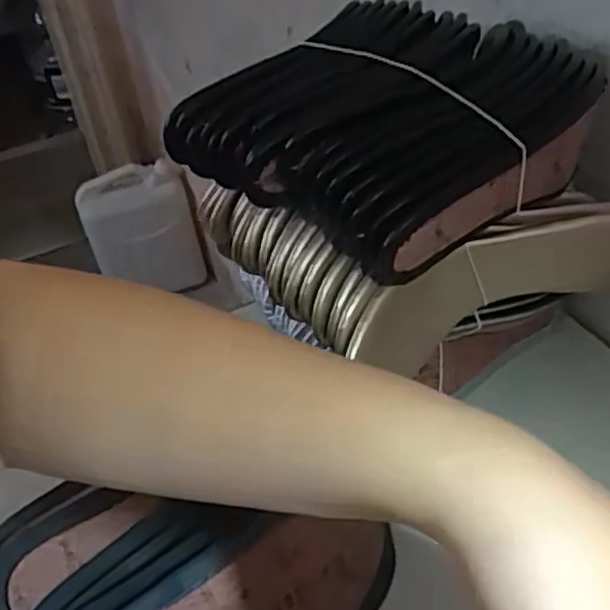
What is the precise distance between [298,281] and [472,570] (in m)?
0.24

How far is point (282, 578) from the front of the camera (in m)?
0.39

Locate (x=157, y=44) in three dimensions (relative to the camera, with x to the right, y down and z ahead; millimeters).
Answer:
(-294, -521, 1417)

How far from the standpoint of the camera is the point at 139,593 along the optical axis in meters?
0.39

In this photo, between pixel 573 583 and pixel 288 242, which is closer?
pixel 573 583

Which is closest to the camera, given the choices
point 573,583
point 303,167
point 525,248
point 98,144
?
point 573,583

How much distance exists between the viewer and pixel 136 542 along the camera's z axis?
40.8cm

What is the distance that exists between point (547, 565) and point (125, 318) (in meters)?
0.18

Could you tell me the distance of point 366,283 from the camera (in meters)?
0.40

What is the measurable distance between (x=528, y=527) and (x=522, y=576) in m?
0.01

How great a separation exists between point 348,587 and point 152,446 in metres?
0.20

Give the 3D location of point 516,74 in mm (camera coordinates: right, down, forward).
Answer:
(121, -131, 394)

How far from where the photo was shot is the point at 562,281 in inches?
17.52

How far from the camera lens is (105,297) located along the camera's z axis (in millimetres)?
296

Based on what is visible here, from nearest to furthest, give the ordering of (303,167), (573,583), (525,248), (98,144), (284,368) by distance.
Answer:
1. (573,583)
2. (284,368)
3. (303,167)
4. (525,248)
5. (98,144)

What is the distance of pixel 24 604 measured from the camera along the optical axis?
402 millimetres

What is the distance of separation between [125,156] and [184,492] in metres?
1.70

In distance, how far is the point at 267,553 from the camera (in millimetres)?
381

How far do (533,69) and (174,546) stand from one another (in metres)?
0.34

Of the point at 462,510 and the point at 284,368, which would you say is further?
the point at 284,368

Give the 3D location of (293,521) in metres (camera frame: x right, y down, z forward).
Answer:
(-0.006, 0.120, 0.388)

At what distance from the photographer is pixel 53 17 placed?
176.4cm

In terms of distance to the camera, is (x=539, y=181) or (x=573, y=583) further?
(x=539, y=181)
